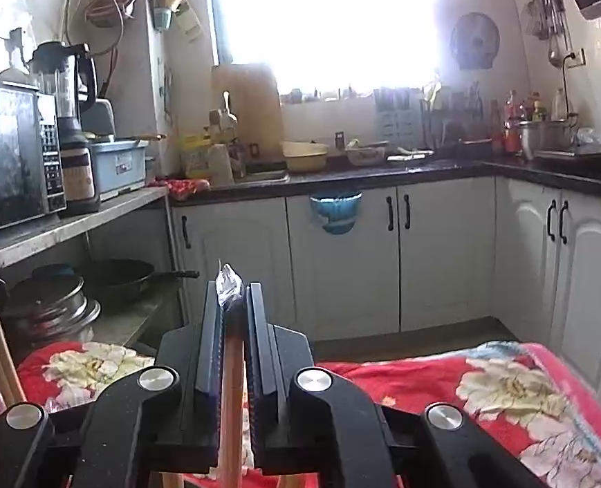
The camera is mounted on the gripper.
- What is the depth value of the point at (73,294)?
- Around 80.5 cm
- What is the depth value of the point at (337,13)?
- Around 196.7 cm
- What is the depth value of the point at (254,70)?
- Around 196.6 cm
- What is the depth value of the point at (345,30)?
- Around 198.2 cm
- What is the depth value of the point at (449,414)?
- Around 7.8 cm
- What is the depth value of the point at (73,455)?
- Around 6.6 cm
